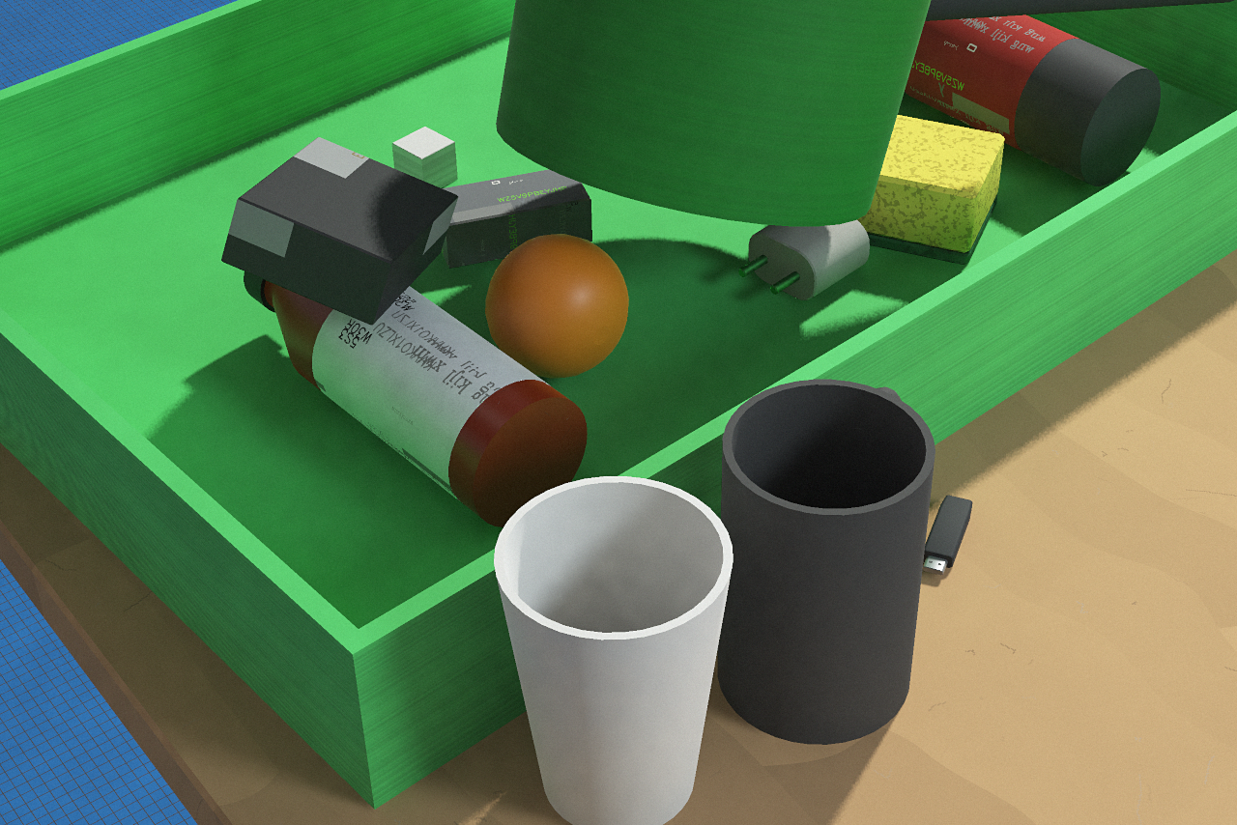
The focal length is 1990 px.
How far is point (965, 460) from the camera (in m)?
0.811
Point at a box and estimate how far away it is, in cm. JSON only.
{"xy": [339, 229], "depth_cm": 77.5}
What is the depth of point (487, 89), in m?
1.046
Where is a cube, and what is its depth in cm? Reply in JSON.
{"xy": [426, 156], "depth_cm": 95.4}
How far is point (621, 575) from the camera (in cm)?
66.6
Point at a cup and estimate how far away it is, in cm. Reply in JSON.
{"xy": [624, 685], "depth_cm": 60.6}
